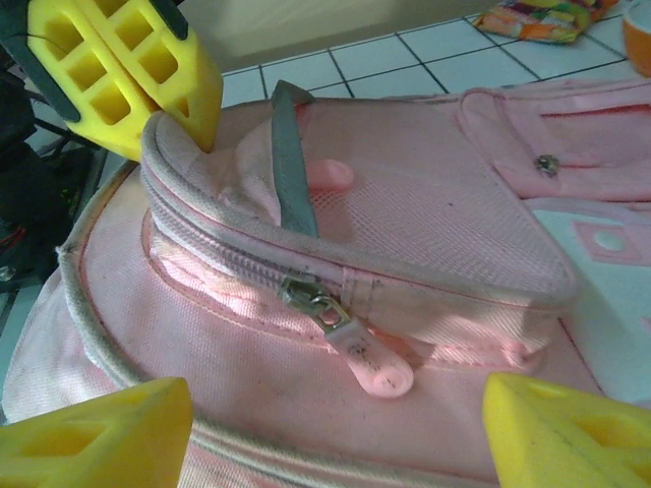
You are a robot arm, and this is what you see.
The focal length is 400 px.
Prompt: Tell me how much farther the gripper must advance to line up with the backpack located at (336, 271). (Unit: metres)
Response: roughly 0.025 m

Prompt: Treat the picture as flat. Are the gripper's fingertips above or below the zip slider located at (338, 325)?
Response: below

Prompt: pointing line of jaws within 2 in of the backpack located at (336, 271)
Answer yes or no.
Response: yes

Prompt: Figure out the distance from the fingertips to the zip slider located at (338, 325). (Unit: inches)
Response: roughly 0.9 in

